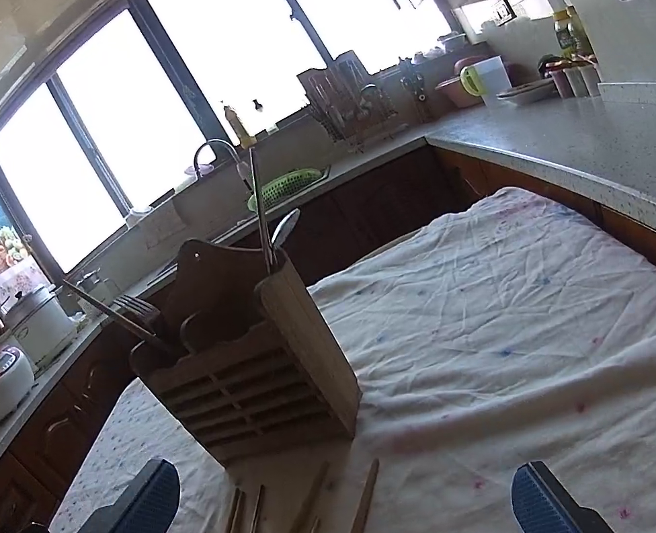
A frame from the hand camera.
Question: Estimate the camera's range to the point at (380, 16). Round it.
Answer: 1.75 meters or so.

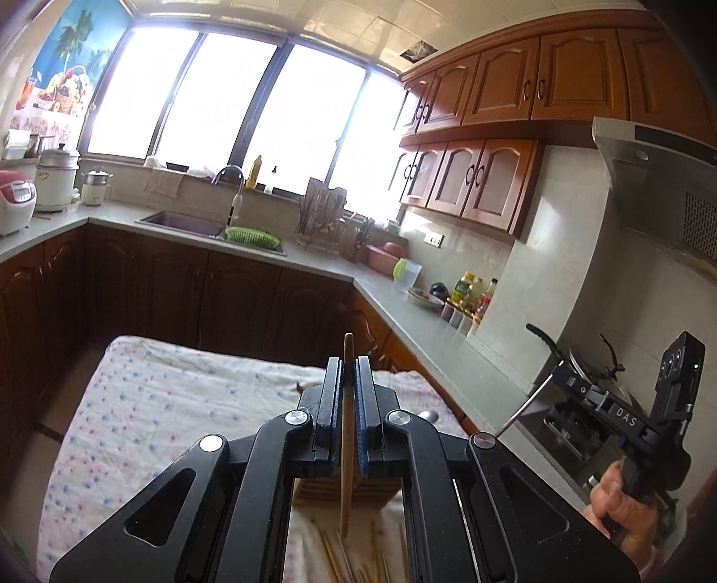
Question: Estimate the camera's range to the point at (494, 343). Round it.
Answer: 0.91 meters or so.

